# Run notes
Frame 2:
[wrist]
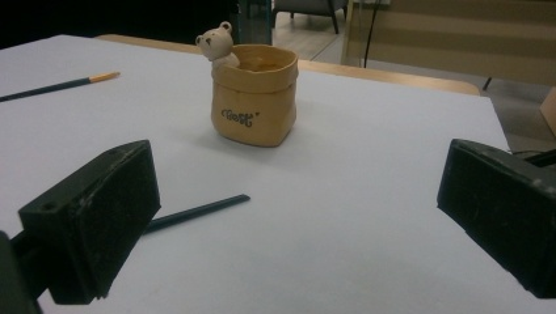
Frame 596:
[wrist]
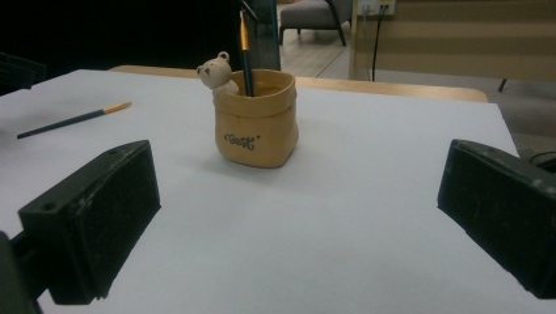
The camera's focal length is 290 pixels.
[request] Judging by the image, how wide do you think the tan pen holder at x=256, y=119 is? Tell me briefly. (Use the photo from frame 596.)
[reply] 7.6 centimetres wide.
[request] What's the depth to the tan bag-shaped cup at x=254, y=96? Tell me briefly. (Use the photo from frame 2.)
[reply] 24.3 centimetres or so.
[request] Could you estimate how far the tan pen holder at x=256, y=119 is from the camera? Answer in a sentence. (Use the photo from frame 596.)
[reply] Its depth is about 25.0 centimetres.
